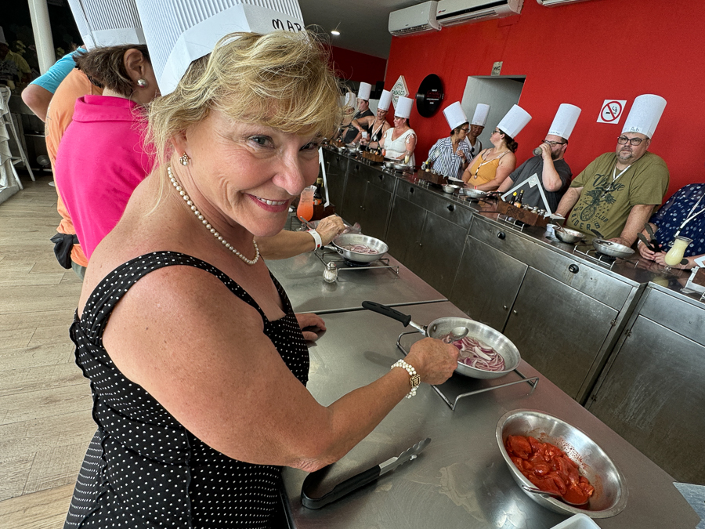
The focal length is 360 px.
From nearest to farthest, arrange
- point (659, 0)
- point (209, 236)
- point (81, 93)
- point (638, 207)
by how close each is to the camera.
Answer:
point (209, 236)
point (81, 93)
point (638, 207)
point (659, 0)

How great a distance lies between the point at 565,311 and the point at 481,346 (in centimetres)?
150

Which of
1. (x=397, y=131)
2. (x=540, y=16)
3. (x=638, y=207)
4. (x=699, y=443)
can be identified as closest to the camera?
(x=699, y=443)

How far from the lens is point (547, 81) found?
423cm

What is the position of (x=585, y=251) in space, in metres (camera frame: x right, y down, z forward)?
(1.52, -0.09, 2.32)

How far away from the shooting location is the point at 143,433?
0.60 meters

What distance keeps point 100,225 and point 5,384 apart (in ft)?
4.68

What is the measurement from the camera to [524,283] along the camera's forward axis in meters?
2.55

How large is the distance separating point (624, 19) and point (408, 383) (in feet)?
14.9

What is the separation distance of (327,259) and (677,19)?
390 centimetres

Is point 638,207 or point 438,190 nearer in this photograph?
point 638,207

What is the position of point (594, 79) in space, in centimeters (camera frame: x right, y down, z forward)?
(254, -194, 374)

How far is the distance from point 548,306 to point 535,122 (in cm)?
299

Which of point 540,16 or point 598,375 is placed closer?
point 598,375

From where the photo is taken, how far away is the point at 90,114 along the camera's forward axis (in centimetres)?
106

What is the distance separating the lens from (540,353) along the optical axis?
8.05ft

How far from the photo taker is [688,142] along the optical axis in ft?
10.1

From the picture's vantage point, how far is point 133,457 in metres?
0.64

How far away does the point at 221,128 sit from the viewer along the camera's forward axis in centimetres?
59

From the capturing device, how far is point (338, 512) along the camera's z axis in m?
0.67

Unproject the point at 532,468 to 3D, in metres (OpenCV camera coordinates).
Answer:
(0.39, 0.44, 0.78)

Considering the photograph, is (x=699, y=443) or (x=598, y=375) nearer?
(x=699, y=443)

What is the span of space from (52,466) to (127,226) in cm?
155
